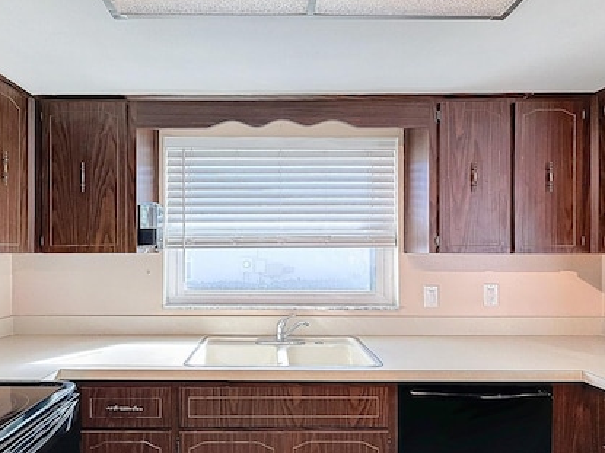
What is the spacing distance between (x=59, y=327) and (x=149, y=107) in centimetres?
117

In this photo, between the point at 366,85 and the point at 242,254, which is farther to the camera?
the point at 242,254

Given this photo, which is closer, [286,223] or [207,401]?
[207,401]

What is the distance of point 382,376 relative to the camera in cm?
211

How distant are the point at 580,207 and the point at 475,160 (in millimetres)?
509

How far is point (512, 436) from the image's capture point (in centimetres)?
215

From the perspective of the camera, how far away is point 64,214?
2486mm

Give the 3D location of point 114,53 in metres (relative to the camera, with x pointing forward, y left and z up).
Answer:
(1.95, 0.65, 0.59)

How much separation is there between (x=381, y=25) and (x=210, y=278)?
62.4 inches

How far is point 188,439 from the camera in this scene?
2.10 metres

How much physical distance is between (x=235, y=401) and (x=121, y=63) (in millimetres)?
1310

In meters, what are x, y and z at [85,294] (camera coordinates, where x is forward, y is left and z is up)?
(2.75, 1.07, -0.34)

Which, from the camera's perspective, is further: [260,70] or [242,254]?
[242,254]

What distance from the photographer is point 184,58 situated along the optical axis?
2018 millimetres

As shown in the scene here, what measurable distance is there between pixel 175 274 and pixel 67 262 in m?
0.53

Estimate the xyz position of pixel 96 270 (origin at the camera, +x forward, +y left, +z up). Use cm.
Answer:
(276, 102, -22)

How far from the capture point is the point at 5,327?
2.65 m

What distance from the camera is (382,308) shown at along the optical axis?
2843mm

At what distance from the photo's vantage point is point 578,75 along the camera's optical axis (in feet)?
7.66

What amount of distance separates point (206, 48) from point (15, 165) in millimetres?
1018

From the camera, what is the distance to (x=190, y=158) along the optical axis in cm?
285
